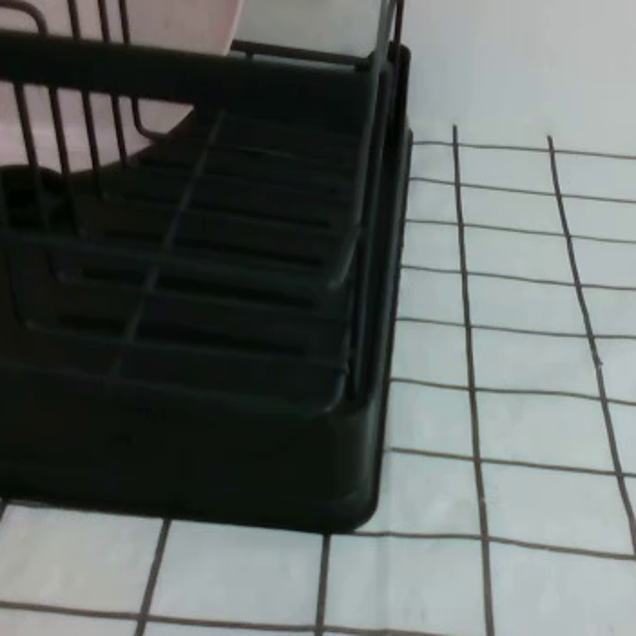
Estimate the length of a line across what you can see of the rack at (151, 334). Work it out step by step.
True span ~ 14.3 cm
Opposite edges: (106, 42), (106, 506)
Span in pixels = 506 - 42 = 464 px
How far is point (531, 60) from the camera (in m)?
0.579
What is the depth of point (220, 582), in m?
0.342
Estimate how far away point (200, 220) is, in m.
0.472
